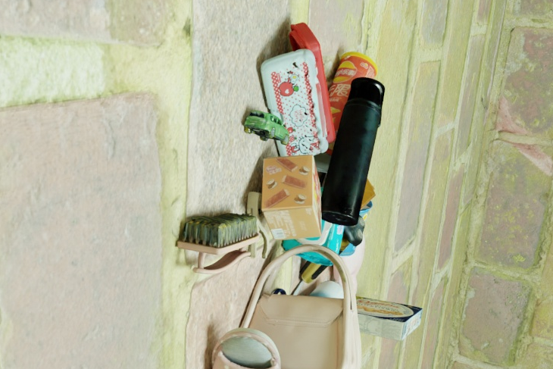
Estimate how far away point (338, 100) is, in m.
1.19
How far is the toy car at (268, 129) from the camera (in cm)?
100.7
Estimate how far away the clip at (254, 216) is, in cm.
103.6
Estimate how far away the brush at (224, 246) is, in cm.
93.9
